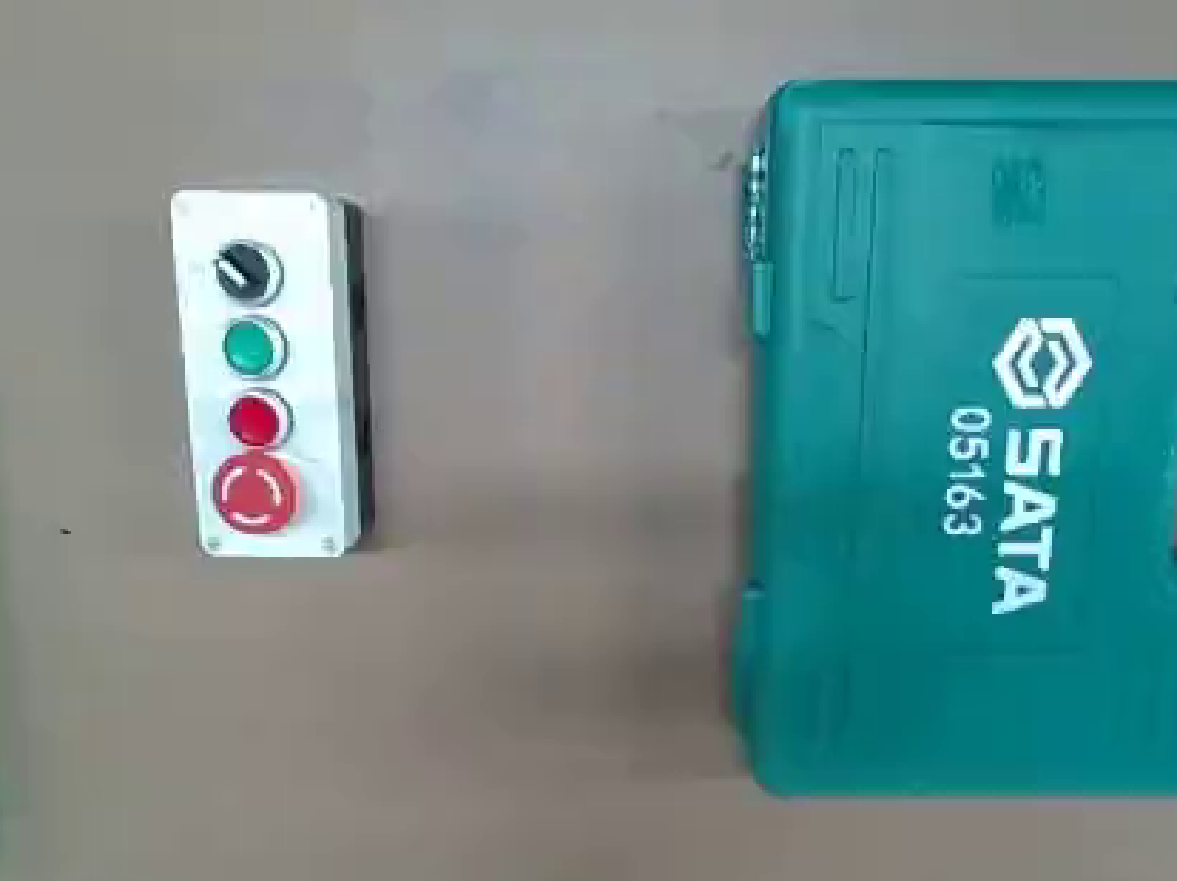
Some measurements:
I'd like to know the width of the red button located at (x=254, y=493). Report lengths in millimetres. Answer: 38
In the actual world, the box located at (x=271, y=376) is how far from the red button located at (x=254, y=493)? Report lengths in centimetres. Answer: 5.4
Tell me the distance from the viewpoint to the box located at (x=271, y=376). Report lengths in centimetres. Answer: 50.7
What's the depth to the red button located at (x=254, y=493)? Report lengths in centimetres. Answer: 50.8
